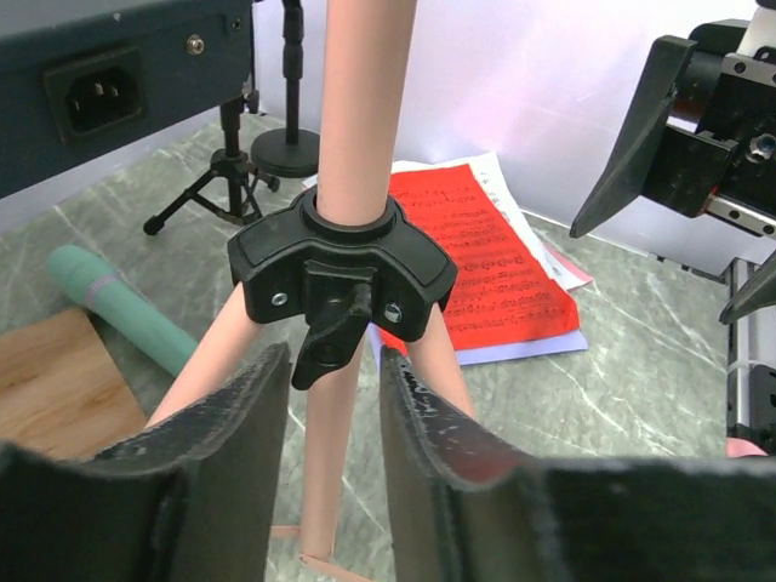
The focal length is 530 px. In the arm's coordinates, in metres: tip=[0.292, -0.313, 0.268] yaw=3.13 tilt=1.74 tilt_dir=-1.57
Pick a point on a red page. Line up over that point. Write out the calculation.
Red page: at (508, 308)
Where the gripper would land: (333, 355)
Error right in the picture ≈ 0.176 m
Error up in the picture ≈ 0.288 m
Picture right, in the arm's axes = (cos(yaw), sin(yaw)) = (cos(3.13), sin(3.13)) = (-1.000, 0.012)
Picture up, in the arm's axes = (-sin(yaw), cos(yaw)) = (-0.012, -1.000)
Move = error right · picture right + error up · picture up = 0.176 · (-1.000, 0.012) + 0.288 · (-0.012, -1.000) = (-0.179, -0.286) m
Target = tip + move = (0.292, -0.313) + (-0.179, -0.286) = (0.113, -0.599) m
Length of the move = √((-0.179)² + (-0.286)²) = 0.337 m
Lined up to begin with (within 0.02 m)? 0.337 ≥ 0.02, so no
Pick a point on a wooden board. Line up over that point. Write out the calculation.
Wooden board: at (33, 391)
Where the gripper would land: (333, 355)
Error right in the picture ≈ -0.227 m
Error up in the picture ≈ 0.150 m (as if seen from straight overhead; perspective puts the point's pixel below the landing spot)
Picture right, in the arm's axes = (cos(yaw), sin(yaw)) = (cos(3.13), sin(3.13)) = (-1.000, 0.012)
Picture up, in the arm's axes = (-sin(yaw), cos(yaw)) = (-0.012, -1.000)
Move = error right · picture right + error up · picture up = -0.227 · (-1.000, 0.012) + 0.150 · (-0.012, -1.000) = (0.225, -0.153) m
Target = tip + move = (0.292, -0.313) + (0.225, -0.153) = (0.517, -0.466) m
Length of the move = √(0.225² + (-0.153)²) = 0.272 m
Lined up to begin with (within 0.02 m)? 0.272 ≥ 0.02, so no
